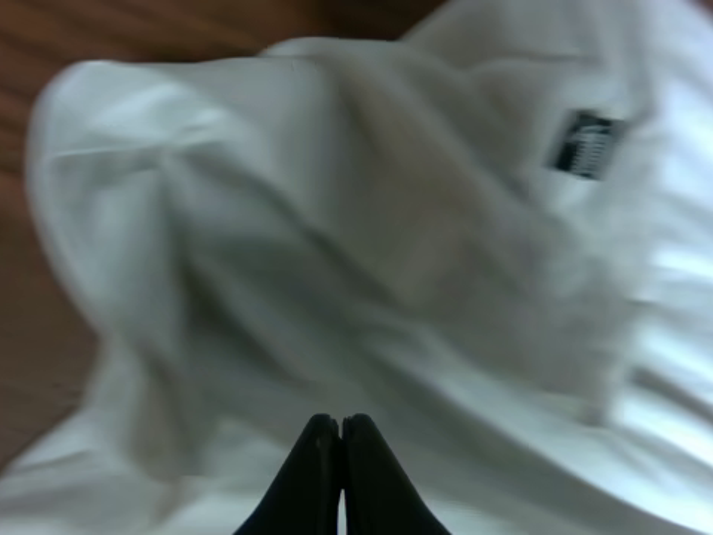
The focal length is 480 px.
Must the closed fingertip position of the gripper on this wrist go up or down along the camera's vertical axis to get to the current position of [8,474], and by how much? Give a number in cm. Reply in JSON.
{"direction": "down", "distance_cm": 2.0}

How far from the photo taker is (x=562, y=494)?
13.4 cm

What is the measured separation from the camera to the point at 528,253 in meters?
0.131

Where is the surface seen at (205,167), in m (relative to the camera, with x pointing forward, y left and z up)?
(0.120, 0.038, 0.025)

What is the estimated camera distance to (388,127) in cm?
12.8

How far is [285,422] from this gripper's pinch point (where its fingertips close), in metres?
0.036

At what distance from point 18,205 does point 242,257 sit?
6.1cm

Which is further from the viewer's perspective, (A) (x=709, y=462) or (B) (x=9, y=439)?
(A) (x=709, y=462)

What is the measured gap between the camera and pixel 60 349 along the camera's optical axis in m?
0.124

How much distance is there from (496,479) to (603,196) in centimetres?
8.1

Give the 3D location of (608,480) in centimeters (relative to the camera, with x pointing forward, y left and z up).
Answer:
(13.5, -7.0, -6.0)

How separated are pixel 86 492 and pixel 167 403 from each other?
0.029 metres

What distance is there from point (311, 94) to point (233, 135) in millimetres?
23

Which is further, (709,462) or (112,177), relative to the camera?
(709,462)

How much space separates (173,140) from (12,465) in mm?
94

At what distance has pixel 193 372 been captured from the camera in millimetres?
124

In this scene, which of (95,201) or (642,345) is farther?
(642,345)

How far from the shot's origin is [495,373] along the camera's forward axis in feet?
0.435

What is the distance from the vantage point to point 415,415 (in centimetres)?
13.0

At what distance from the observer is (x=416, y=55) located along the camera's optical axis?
13.1cm

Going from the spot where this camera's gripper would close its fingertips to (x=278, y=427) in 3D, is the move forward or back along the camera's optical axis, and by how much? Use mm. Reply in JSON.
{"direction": "forward", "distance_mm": 32}

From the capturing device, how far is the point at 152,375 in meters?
0.122

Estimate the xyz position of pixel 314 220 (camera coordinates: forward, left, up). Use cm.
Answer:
(12.6, 1.1, 1.2)

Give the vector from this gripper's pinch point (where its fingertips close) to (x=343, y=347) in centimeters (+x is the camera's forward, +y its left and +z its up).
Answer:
(3.3, 0.0, 1.3)
